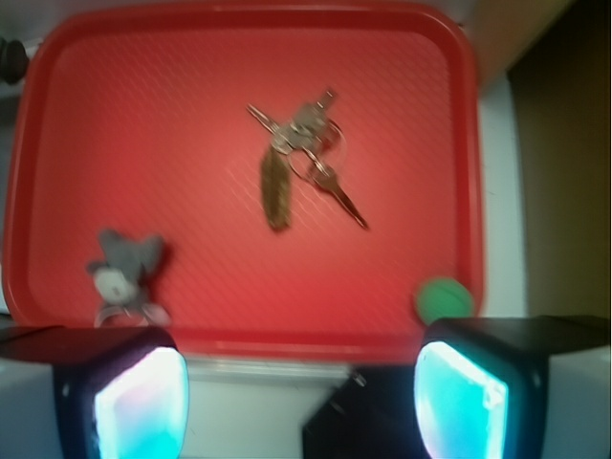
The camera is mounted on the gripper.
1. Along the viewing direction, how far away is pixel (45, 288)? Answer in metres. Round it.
About 0.27 metres from the camera.
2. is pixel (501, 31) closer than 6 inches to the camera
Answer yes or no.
no
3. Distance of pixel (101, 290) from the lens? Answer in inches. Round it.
That's 9 inches.
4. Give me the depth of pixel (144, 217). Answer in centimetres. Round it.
Close to 27 centimetres.
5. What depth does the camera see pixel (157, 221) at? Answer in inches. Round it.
The camera is 11 inches from pixel (157, 221).
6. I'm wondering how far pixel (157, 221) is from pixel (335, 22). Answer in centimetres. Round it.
Somewhere around 24 centimetres.
